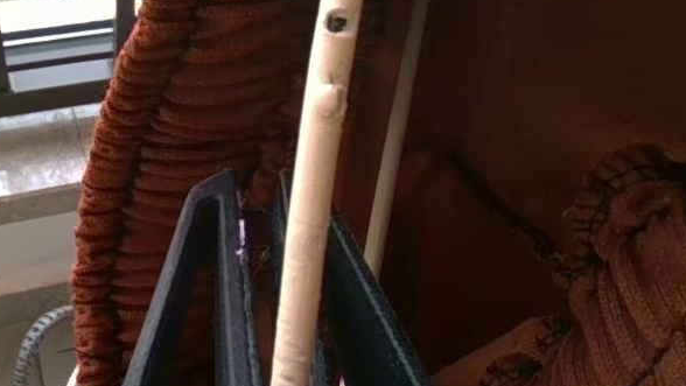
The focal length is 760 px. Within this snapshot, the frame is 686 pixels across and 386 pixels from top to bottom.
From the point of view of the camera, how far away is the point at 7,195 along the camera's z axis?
71.0 centimetres

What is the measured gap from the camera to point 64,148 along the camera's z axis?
0.758m

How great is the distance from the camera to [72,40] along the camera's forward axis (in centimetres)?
78.0

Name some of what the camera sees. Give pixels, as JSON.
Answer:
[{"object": "hanger", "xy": [310, 181]}]

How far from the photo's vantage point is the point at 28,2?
2.335 feet

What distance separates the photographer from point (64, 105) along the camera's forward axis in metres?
0.744
